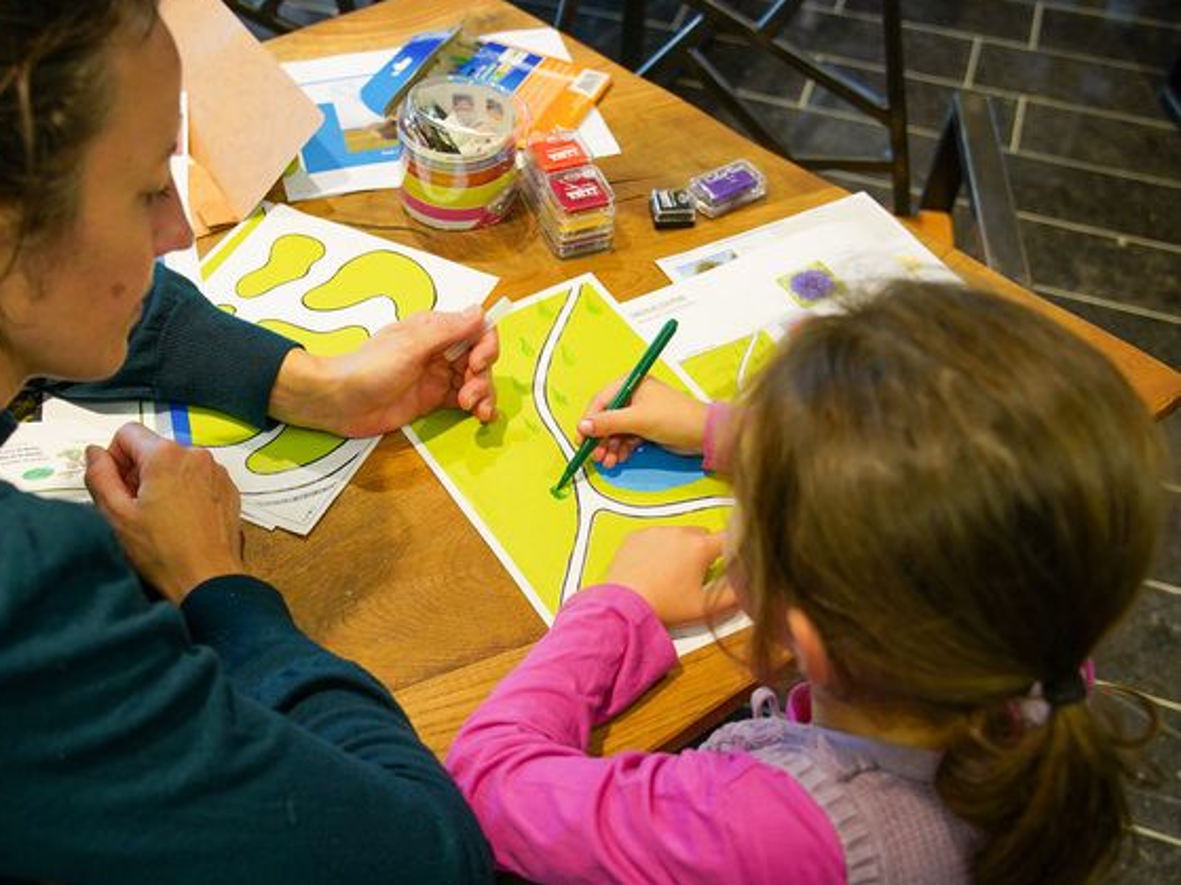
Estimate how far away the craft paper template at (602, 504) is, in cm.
104.1
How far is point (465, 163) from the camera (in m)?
1.24
